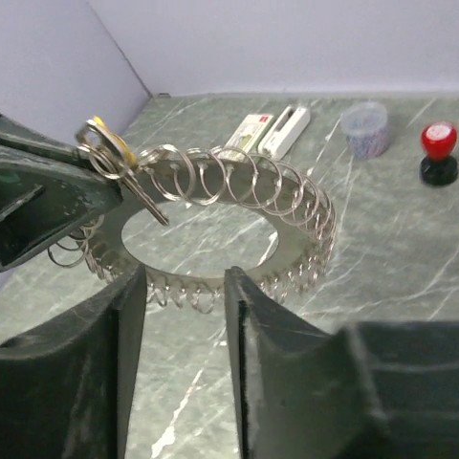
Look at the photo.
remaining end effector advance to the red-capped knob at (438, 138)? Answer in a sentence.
The red-capped knob at (438, 138) lies ahead of the gripper tips, along the gripper axis, by 25.9 cm.
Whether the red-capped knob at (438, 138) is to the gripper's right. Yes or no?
Yes.
